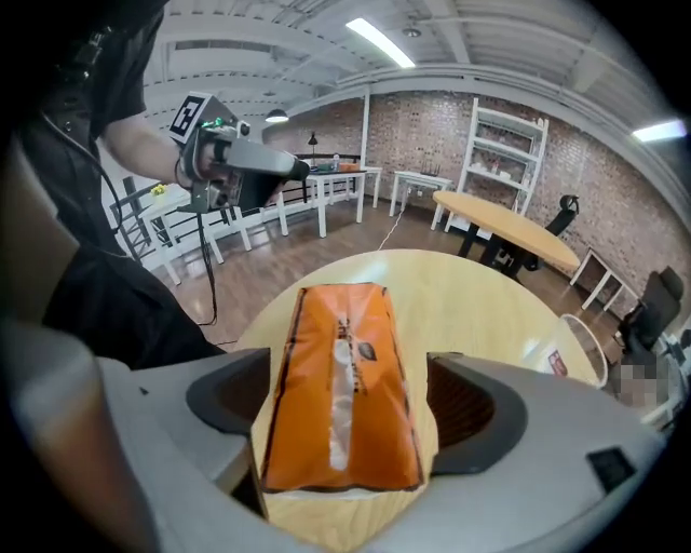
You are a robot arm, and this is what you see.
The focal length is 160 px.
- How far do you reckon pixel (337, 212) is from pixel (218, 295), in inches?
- about 85.8 in
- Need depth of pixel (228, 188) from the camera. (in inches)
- about 7.1 in
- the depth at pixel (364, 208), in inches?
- about 114.2 in
